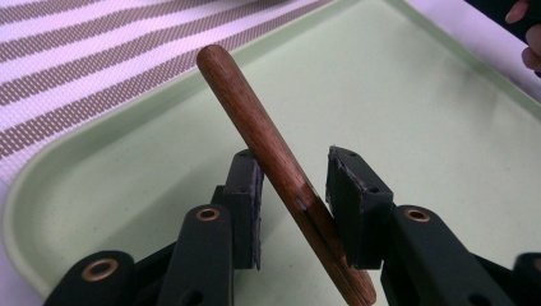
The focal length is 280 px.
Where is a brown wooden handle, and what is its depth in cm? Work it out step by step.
Position in the image: (255, 109)
Endpoints: (273, 185), (300, 168)
Span in the image = √((300 - 273)² + (185 - 168)²) = 32 px
Real span ≈ 1.0 cm
Distance = focal length × real span / span in the image = 280 × 1.0 / 32 = 8.8 cm
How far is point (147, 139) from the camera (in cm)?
12.9
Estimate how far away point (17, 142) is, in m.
0.112
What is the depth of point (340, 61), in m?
0.218
